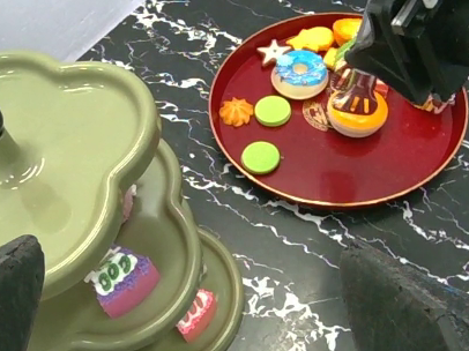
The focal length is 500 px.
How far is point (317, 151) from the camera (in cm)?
58.9
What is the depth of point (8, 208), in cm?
31.0
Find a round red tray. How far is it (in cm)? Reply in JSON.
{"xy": [341, 171], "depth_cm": 56.9}
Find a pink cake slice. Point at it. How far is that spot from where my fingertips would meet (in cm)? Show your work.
Where the fingertips would meet: at (189, 246), depth ≈ 14.9 cm
Pink cake slice: at (123, 279), depth ≈ 36.3 cm
Ahead = object depth − fingertip depth = 36.3 − 14.9 = 21.4 cm
Right of the fingertips ≈ -5.2 cm
Down from the fingertips ≈ 5.0 cm
Distance = √(ahead² + right² + down²) = √(21.4² + (-5.2)² + 5.0²) = 22.6 cm
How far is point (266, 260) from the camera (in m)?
0.532
